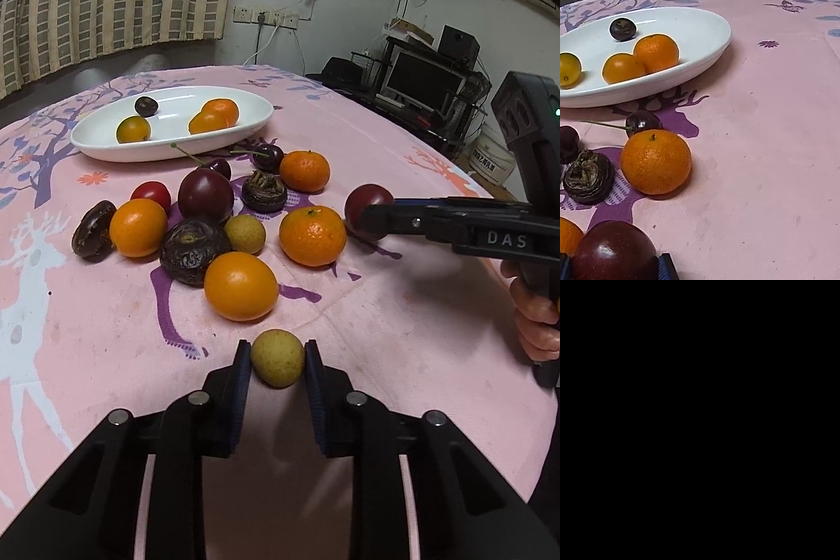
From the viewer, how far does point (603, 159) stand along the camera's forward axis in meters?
0.18

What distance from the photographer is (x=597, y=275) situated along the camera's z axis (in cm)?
9.5

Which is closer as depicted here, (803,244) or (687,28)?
(803,244)

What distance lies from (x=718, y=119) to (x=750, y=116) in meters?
0.03

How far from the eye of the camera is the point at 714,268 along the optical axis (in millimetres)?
133

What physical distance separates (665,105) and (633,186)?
4.07 inches

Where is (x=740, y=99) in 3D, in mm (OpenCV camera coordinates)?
(35, -34, 240)

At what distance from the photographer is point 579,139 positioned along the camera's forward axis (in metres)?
0.22

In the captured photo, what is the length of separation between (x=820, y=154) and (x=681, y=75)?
12.5 cm

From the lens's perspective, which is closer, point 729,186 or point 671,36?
point 729,186

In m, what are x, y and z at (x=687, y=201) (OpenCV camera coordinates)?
(-0.007, 0.037, 0.168)

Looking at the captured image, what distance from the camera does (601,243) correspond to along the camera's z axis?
100mm

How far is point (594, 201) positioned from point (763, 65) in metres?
0.21

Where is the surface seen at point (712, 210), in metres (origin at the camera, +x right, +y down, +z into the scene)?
(0.008, 0.040, 0.162)

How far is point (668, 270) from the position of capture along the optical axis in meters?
0.10

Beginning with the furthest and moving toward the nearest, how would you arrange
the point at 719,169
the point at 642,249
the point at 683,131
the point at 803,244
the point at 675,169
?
the point at 683,131, the point at 719,169, the point at 675,169, the point at 803,244, the point at 642,249

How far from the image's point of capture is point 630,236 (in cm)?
10.6

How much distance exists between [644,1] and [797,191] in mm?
497

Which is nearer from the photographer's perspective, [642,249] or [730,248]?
[642,249]

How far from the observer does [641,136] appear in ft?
0.56

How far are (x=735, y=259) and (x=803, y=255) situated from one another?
3.8cm

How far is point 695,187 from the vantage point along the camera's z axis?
17.6 centimetres

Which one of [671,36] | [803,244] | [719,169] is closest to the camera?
[803,244]
